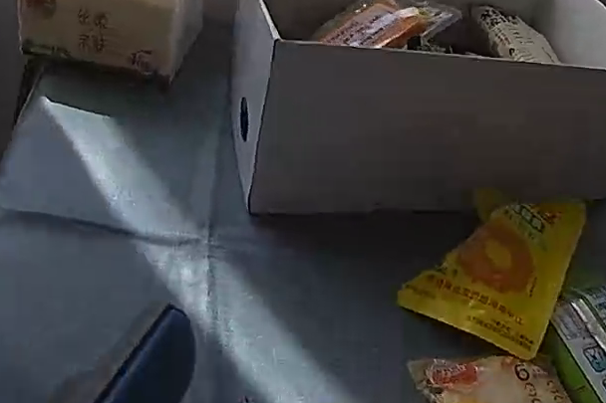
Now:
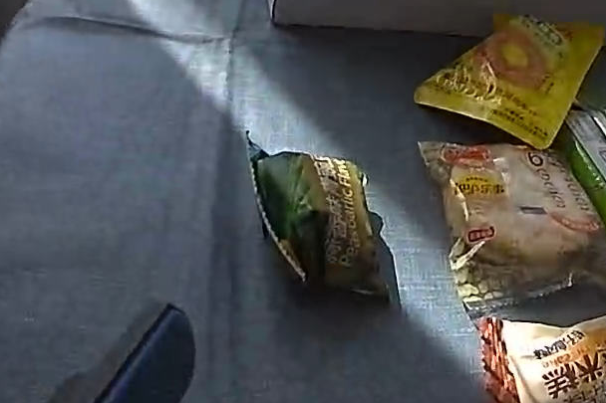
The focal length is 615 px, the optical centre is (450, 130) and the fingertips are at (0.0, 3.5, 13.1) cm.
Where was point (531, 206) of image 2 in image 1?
out of view
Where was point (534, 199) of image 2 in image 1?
out of view
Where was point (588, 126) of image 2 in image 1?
[572, 321]
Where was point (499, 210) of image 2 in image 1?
out of view
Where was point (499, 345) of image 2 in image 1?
out of view
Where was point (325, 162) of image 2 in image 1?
out of view
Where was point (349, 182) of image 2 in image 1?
out of view
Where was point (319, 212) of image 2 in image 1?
out of view
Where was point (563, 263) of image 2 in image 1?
out of view
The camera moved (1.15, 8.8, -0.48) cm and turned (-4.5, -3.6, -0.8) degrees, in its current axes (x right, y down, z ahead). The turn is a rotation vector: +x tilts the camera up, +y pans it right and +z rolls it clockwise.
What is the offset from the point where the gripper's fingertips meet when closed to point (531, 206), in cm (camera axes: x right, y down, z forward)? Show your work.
Match in image 1: out of view, so can't triangulate
Depth by eye ≈ 27.7 cm
Right of the camera = (x - centre x) * depth / focal length = (531 - 450) * 27.7 / 615 = 3.6 cm
Down from the camera = (y - centre y) * depth / focal length = (206 - 130) * 27.7 / 615 = 3.4 cm
From the fingertips = (right, down, depth) - fingertips = (3.6, 3.4, 27.7) - (0.0, 3.5, 13.1) = (3.6, -0.1, 14.6) cm
Is that point where the fingertips would close? no
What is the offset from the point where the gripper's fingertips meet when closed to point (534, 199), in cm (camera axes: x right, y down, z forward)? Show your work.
Match in image 1: out of view, so can't triangulate
Depth by eye ≈ 28.2 cm
Right of the camera = (x - centre x) * depth / focal length = (534 - 450) * 28.2 / 615 = 3.9 cm
Down from the camera = (y - centre y) * depth / focal length = (199 - 130) * 28.2 / 615 = 3.2 cm
From the fingertips = (right, down, depth) - fingertips = (3.9, 3.2, 28.2) - (0.0, 3.5, 13.1) = (3.9, -0.3, 15.1) cm
Is that point where the fingertips would close? no
